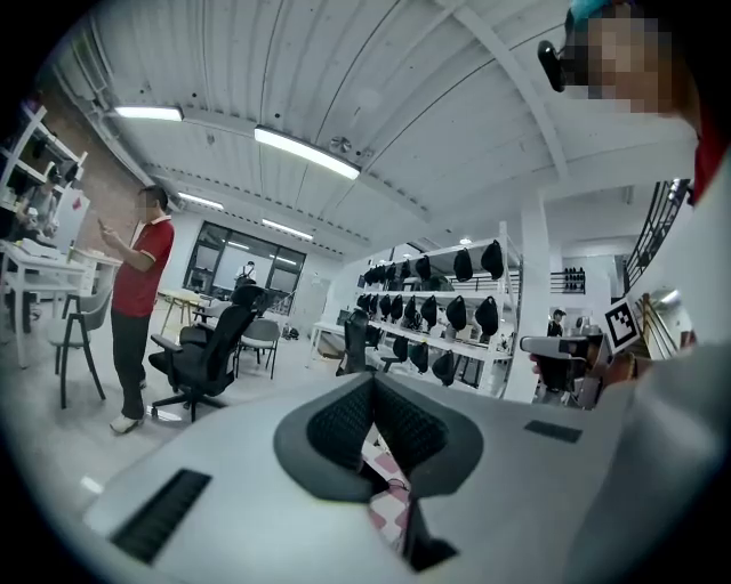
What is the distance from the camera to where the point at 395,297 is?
73.95 inches

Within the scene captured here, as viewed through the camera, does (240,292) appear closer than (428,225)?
Yes

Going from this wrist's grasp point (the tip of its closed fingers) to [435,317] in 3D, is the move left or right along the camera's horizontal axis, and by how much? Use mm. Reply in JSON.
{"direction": "right", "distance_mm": 556}

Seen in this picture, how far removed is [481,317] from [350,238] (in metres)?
3.550

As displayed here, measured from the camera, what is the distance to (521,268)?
1276mm

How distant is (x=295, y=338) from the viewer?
422.3cm

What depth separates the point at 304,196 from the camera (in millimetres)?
2811

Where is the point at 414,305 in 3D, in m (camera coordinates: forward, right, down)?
(1.626, 0.429, 0.151)

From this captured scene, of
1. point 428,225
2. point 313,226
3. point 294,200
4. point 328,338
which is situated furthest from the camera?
point 328,338

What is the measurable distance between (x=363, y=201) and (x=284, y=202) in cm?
171.9

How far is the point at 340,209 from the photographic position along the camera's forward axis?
9.982 ft

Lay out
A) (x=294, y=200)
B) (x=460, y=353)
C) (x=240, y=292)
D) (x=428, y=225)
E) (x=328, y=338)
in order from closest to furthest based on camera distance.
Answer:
(x=240, y=292)
(x=460, y=353)
(x=428, y=225)
(x=294, y=200)
(x=328, y=338)

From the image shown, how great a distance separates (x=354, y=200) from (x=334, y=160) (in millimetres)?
1234

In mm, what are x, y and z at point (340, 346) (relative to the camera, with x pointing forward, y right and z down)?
(4052, -700, 1390)

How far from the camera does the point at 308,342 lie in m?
4.250

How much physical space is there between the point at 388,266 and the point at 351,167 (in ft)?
4.106

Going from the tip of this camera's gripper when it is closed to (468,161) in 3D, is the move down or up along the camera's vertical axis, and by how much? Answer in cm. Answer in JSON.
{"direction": "up", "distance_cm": 144.2}

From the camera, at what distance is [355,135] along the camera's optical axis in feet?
4.848

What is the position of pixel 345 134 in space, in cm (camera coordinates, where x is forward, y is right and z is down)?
(147.8, -26.1, -169.1)

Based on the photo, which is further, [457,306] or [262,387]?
[262,387]

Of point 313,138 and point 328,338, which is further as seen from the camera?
point 328,338

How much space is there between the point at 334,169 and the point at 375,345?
203.9 centimetres

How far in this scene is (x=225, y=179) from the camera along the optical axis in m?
2.399

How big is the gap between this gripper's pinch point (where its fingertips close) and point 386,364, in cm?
167.4

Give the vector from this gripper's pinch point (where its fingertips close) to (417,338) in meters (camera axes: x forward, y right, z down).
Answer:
(1.397, 0.428, 0.393)

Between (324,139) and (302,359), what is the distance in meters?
3.398

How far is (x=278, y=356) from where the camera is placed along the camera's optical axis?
2.714 meters
